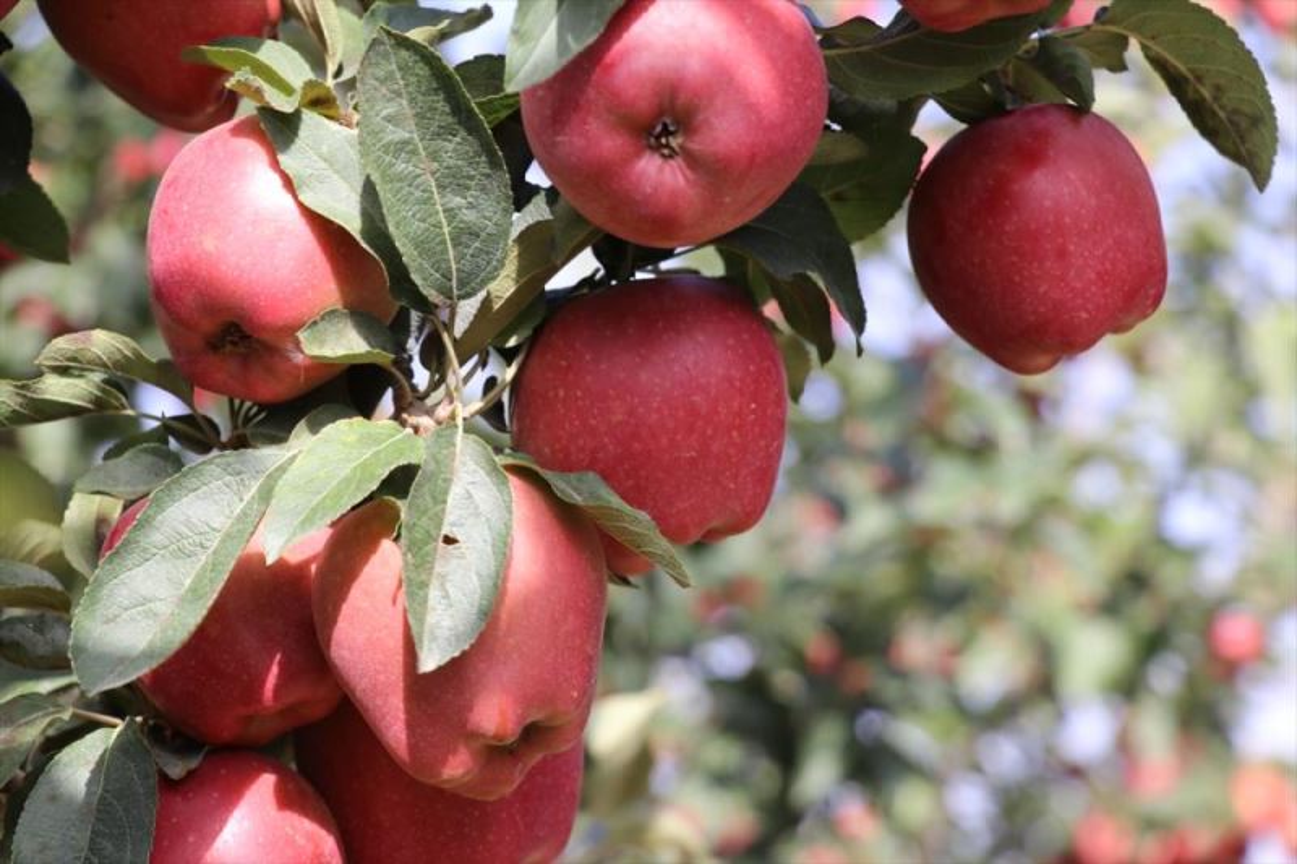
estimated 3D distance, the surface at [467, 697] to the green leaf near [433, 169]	142 millimeters
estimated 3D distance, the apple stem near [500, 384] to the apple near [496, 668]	100 millimeters
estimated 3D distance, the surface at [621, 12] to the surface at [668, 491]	139 millimeters
